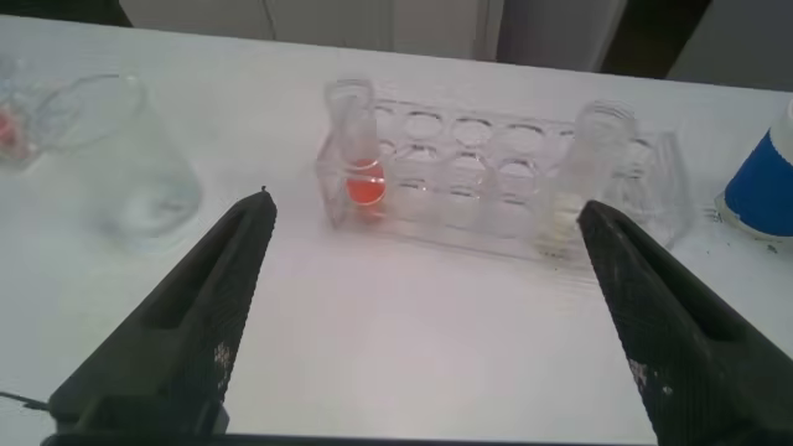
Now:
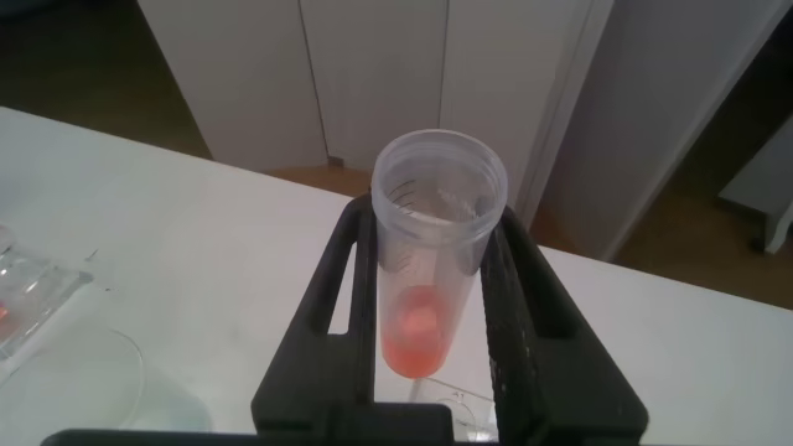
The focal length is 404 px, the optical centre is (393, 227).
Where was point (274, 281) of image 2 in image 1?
[238, 95]
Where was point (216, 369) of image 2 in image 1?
[196, 151]
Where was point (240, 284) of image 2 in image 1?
[210, 100]
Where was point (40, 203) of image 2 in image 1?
[19, 67]
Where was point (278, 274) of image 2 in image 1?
[240, 90]
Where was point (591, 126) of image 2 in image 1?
[529, 26]
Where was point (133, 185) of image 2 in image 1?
[103, 47]
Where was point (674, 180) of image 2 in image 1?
hidden
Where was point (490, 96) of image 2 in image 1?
out of view
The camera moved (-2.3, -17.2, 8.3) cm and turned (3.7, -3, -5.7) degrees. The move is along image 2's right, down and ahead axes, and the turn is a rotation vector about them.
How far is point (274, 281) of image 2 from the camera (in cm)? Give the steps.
Same point in image 1: (238, 95)
Lens distortion: small
Corrected for the turn = (238, 95) rotated by (-3.7, 3, 5.7) degrees = (277, 112)
Parallax in y = 112 − 281 = -169 px
Pixels from centre = 112 − 227 = -115 px
Depth = (focal length × move down − pixels from centre × move ahead) / parallax = (404 × (-17.2) − (-115) × 8.3) / (-169) = (-6948.8 − (-954.5)) / (-169) = -5994.3 / (-169) = 35.5 cm
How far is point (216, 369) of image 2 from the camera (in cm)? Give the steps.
Same point in image 1: (196, 151)
Lens distortion: small
Corrected for the turn = (196, 151) rotated by (-3.7, 3, 5.7) degrees = (230, 162)
Parallax in y = 162 − 369 = -207 px
Pixels from centre = 162 − 227 = -65 px
Depth = (focal length × move down − pixels from centre × move ahead) / parallax = (404 × (-17.2) − (-65) × 8.3) / (-207) = (-6948.8 − (-539.5)) / (-207) = -6409.3 / (-207) = 31.0 cm
